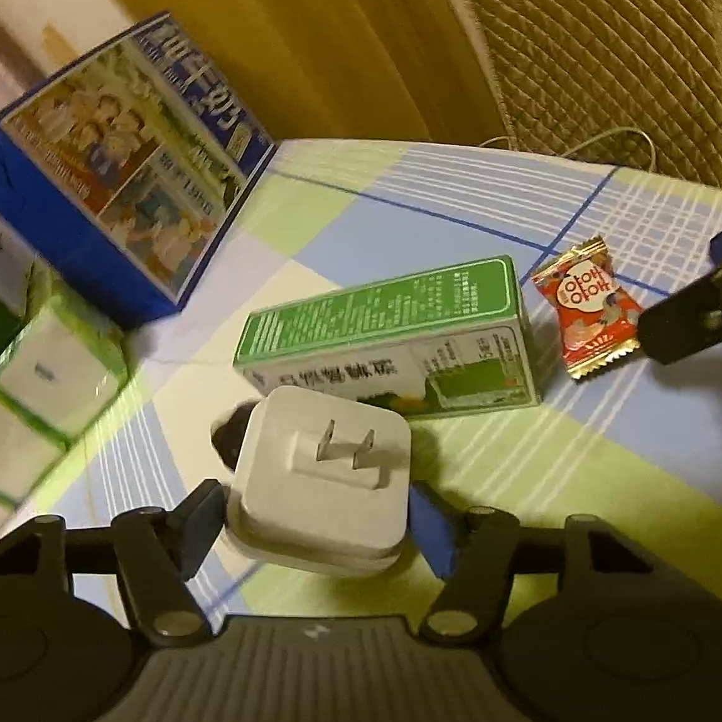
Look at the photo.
In real life, the one that is shorter in length out of the white square plug adapter and the cardboard box located at x=124, y=165 is the white square plug adapter.
In image terms, the vertical direction the small green box located at x=441, y=341 must move to reach the white square plug adapter is down.
The cardboard box located at x=124, y=165, when compared with the white square plug adapter in the photo, sits on the left.
Horizontally in the image, the cardboard box located at x=124, y=165 is, relative to the small green box located at x=441, y=341, to the left.
toward the cardboard box located at x=124, y=165, the camera-relative depth direction for the white square plug adapter: farther
The answer for where the cardboard box located at x=124, y=165 is vertically in the image relative to the white square plug adapter is up.
